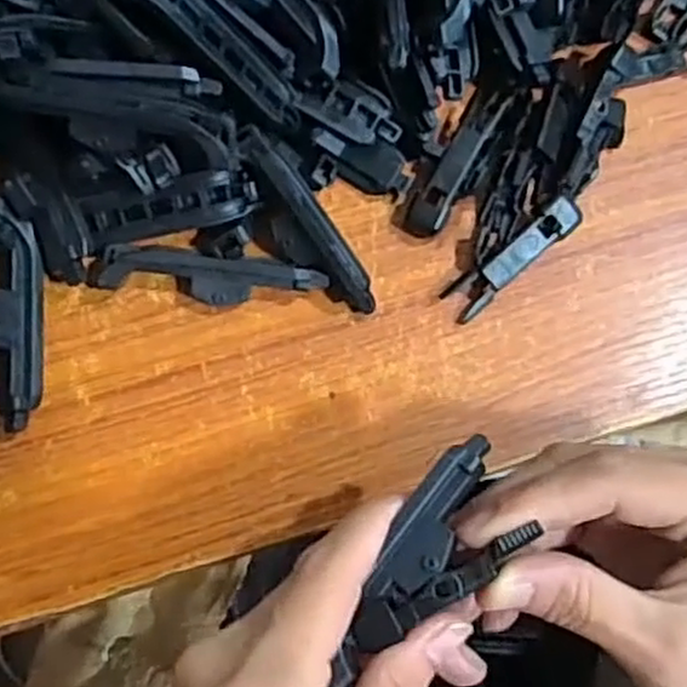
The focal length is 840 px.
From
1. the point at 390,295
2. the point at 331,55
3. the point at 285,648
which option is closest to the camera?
the point at 285,648

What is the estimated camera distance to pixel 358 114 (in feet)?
0.94

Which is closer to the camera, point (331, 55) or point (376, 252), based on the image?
point (331, 55)

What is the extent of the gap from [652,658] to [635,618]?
1.0 cm

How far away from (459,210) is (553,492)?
12.1cm

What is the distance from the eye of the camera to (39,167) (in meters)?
0.28

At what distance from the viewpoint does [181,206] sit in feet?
0.92

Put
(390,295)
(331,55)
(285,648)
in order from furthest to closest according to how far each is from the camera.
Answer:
(390,295) > (331,55) > (285,648)

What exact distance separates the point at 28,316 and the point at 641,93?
0.23 meters

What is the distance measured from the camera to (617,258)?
30.0 centimetres

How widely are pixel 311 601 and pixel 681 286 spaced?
18.1cm

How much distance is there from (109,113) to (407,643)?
6.75 inches

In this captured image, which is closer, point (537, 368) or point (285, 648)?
point (285, 648)

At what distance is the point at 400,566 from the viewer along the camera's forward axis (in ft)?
0.73

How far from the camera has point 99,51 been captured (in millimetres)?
267

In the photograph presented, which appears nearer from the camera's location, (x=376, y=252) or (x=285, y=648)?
(x=285, y=648)

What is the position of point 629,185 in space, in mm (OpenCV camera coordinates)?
(103, -57, 304)

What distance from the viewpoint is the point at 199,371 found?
28.6cm

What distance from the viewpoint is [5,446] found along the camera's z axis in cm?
27.9

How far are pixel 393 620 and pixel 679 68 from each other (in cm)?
22.8

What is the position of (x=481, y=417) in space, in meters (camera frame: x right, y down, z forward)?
(0.047, 0.025, 0.286)

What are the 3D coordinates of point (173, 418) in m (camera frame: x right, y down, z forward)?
(-0.057, 0.025, 0.282)

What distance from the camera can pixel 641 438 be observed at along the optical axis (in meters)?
0.34
